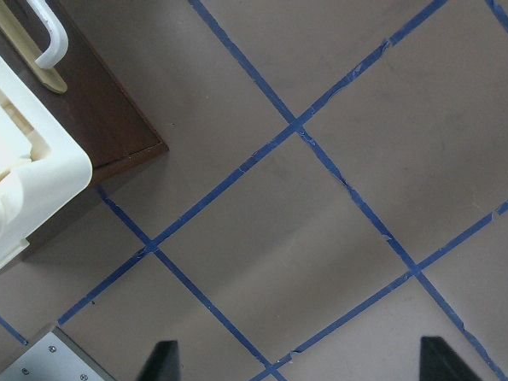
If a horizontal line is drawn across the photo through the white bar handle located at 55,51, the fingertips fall below it.
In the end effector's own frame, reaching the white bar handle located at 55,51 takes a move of 17 centimetres left, 16 centimetres up and 15 centimetres forward.
